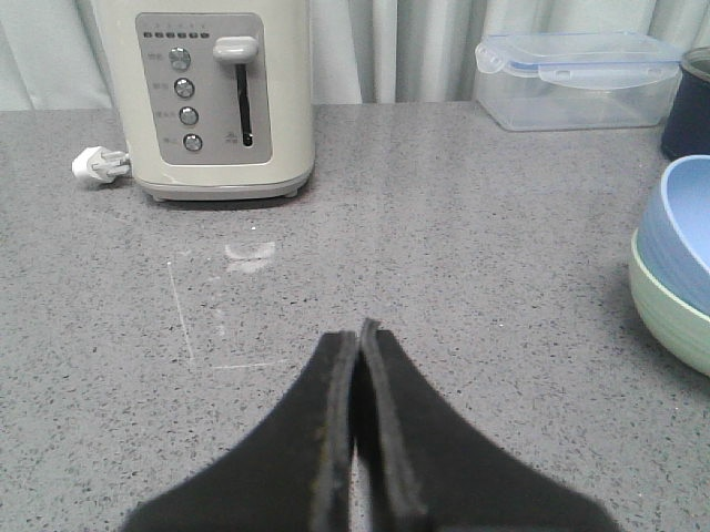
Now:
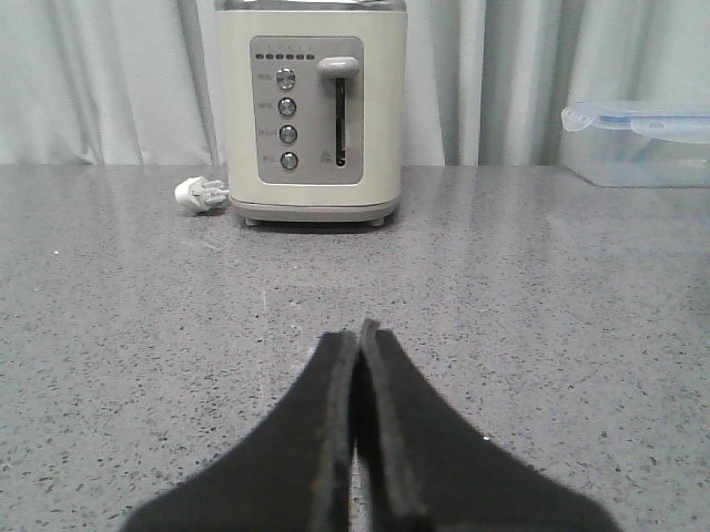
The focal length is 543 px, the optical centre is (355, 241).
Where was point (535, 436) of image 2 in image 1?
hidden
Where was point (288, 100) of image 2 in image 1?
[185, 81]
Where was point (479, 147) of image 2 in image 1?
[396, 82]
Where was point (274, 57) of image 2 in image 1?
[164, 35]
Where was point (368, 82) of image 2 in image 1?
[271, 60]
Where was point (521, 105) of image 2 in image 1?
[437, 38]
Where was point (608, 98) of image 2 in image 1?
[522, 28]
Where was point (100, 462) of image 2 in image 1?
[30, 522]
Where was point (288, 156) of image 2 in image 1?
[192, 138]
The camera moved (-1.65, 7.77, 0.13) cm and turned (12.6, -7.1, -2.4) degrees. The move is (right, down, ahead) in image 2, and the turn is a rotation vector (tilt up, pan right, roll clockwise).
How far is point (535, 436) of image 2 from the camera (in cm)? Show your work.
In image 1: hidden, so can't triangulate
Estimated depth ≈ 23.1 cm
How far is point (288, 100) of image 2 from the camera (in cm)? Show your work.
In image 1: (185, 81)
Lens distortion: small
Without the rotation = (185, 81) rotated by (-12.6, 7.1, 2.4) degrees = (266, 203)
Parallax in y = 203 - 100 = 103 px
Pixels from centre = 203 - 241 = -38 px
Depth = (focal length · move down - pixels from centre · move ahead) / parallax = (543 · 7.77 - (-38) · 0.13) / 103 = (4219.11 - (-4.94)) / 103 = 4224.05 / 103 = 41.0 cm
